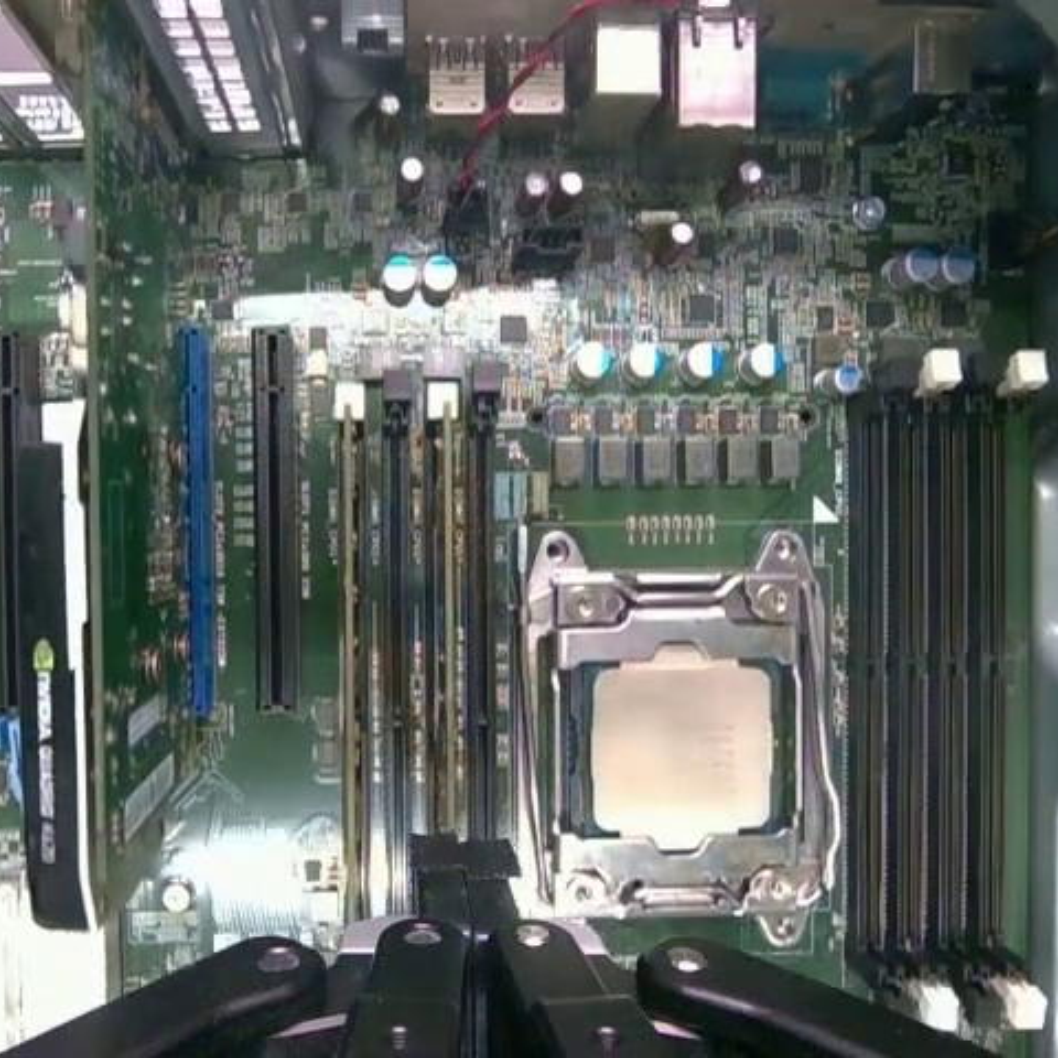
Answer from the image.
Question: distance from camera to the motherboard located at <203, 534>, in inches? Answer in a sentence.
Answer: Relative to the camera, the motherboard located at <203, 534> sits at a depth of 8.1 inches.

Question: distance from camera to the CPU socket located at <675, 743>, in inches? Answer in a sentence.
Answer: Relative to the camera, the CPU socket located at <675, 743> sits at a depth of 8.1 inches.

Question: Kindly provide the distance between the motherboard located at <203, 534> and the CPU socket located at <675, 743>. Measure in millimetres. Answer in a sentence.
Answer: The real-world distance between the motherboard located at <203, 534> and the CPU socket located at <675, 743> is approximately 122 millimetres.

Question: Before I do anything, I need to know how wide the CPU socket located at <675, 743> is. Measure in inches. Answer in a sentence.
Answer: The width of the CPU socket located at <675, 743> is 3.0 inches.

